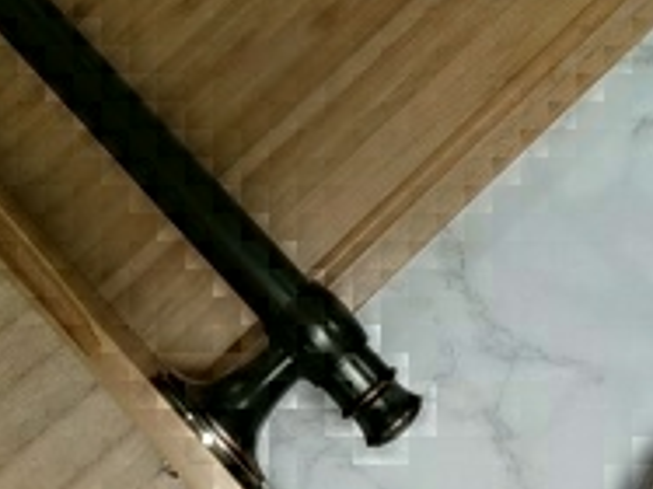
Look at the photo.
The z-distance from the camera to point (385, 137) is 44.0 centimeters.
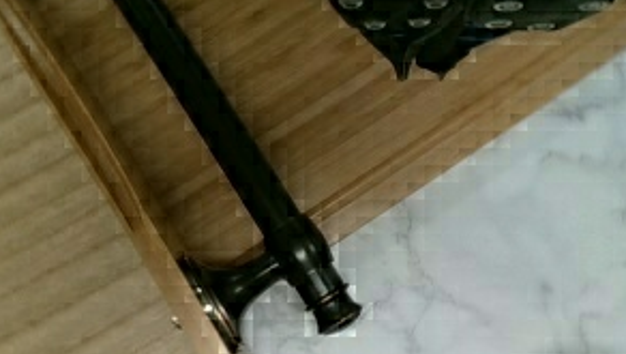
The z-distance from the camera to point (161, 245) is 29.0 centimeters.
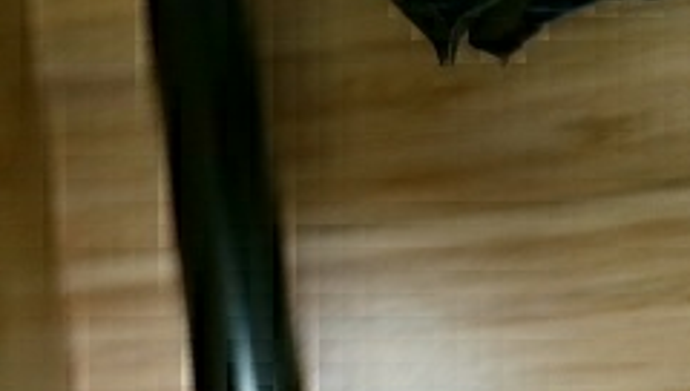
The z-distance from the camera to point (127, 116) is 24.0 centimeters.
